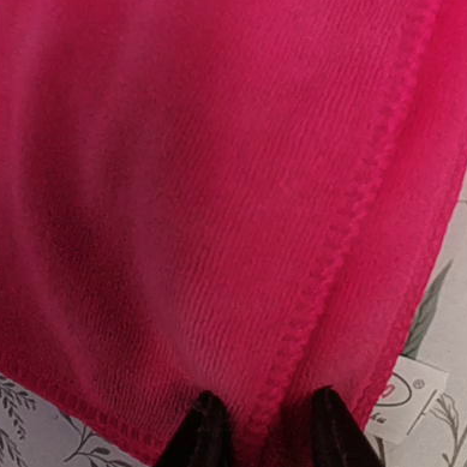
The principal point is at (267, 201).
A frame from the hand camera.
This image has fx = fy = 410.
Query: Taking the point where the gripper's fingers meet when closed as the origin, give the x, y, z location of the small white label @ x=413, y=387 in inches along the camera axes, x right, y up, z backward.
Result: 1.4, 0.2, 0.1
